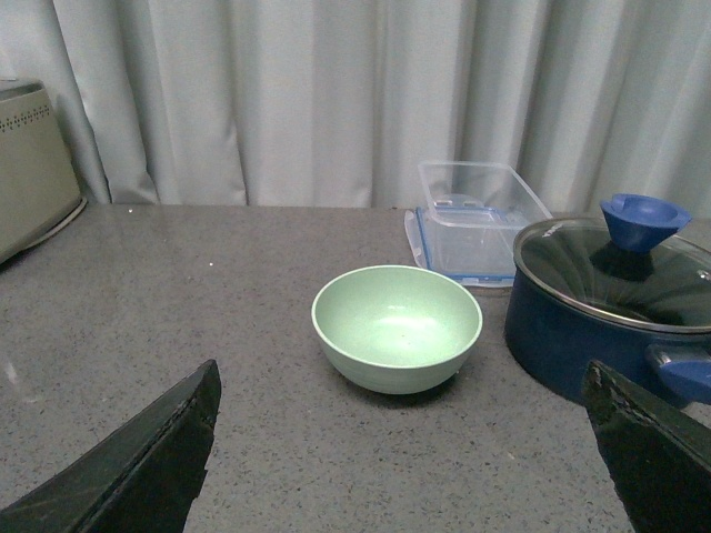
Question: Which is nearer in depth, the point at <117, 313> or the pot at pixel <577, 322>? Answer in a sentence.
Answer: Of the point at <117, 313> and the pot at pixel <577, 322>, the one in front from the camera's view is the pot at pixel <577, 322>.

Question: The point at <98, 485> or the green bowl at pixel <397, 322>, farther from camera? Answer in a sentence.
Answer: Seen from the camera, of the point at <98, 485> and the green bowl at pixel <397, 322> the further one is the green bowl at pixel <397, 322>.

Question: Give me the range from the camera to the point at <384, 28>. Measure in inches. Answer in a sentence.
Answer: Measured from the camera, the point at <384, 28> is 23.1 inches away.

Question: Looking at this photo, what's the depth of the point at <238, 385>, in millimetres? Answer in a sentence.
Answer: In camera coordinates, the point at <238, 385> has a depth of 368 millimetres.

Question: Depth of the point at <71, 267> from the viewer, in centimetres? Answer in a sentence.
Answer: The point at <71, 267> lies at roughly 54.0 centimetres from the camera.

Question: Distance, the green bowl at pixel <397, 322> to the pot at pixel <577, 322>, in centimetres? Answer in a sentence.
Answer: Between the green bowl at pixel <397, 322> and the pot at pixel <577, 322>, the distance is 15.9 centimetres.

